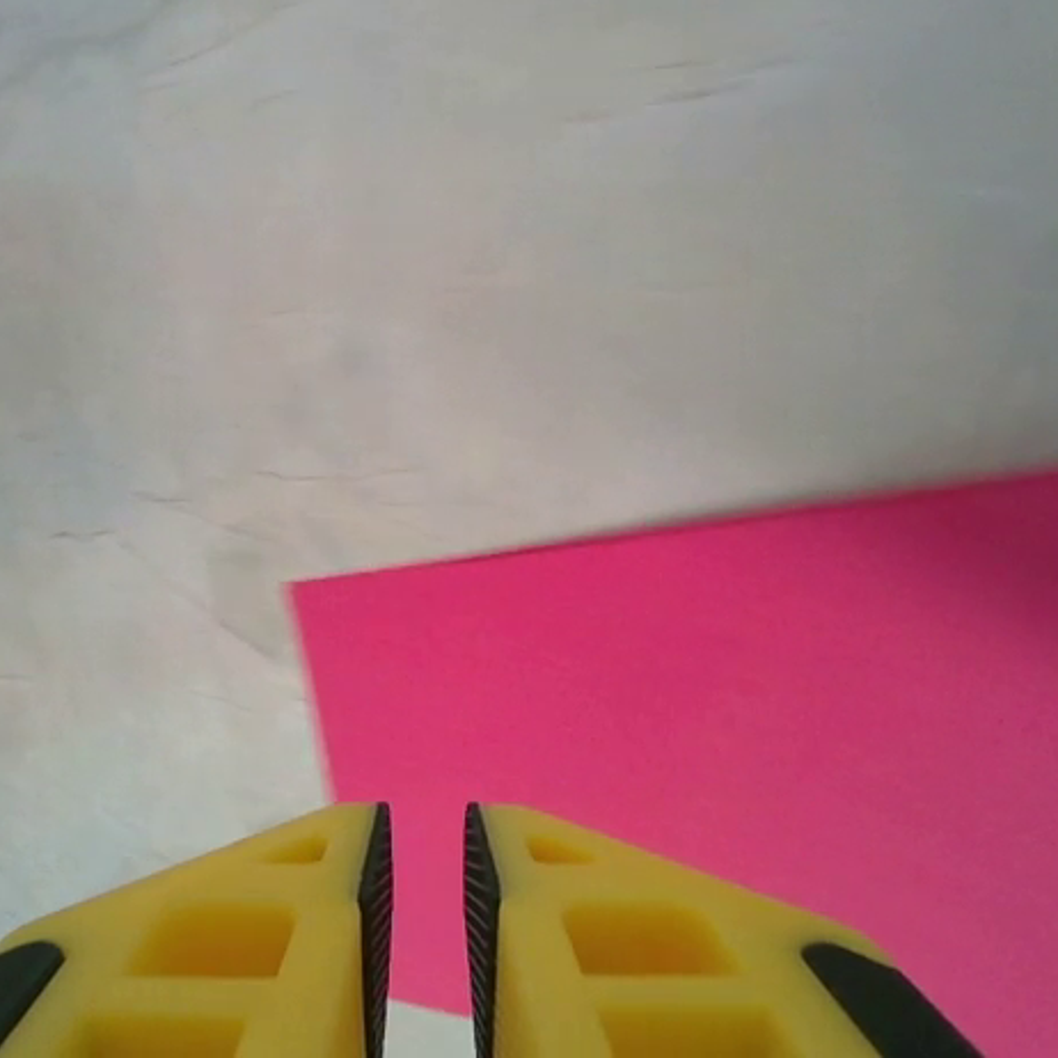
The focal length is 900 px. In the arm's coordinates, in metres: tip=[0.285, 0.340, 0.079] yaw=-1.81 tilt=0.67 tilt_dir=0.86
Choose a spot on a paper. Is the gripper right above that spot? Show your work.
Paper: at (770, 692)
Spot straight below the gripper: (671, 663)
Gap right in the picture ≈ 0.016 m
Gap up in the picture ≈ -0.001 m
Picture right, in the arm's axes = (cos(yaw), sin(yaw)) = (cos(-1.81), sin(-1.81)) = (-0.237, -0.972)
Picture up, in the arm's axes = (-sin(yaw), cos(yaw)) = (0.972, -0.237)
Move = gap right · picture right + gap up · picture up = 0.016 · (-0.237, -0.972) + (-0.001) · (0.972, -0.237) = (-0.005, -0.015) m
Goal = tip + move = (0.285, 0.340) + (-0.005, -0.015) = (0.280, 0.325) m
Distance to move = √((-0.005)² + (-0.015)²) = 0.016 m
Lined up (within 0.02 m)? 0.016 < 0.02, so yes
